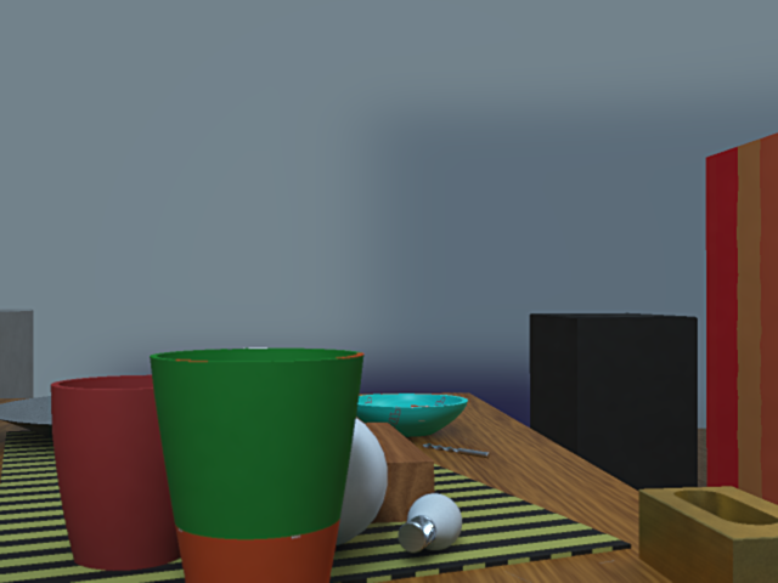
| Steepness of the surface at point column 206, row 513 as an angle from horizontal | 81 degrees |
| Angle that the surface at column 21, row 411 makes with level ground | 24 degrees |
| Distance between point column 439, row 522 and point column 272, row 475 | 119 mm |
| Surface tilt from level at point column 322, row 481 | 81 degrees |
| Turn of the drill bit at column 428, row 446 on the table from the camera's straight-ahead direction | 46 degrees |
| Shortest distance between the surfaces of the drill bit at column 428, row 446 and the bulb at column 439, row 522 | 241 mm |
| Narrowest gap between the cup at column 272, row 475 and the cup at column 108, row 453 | 19 mm |
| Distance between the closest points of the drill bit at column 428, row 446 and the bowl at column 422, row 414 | 26 mm |
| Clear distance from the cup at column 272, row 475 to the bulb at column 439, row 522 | 43 mm |
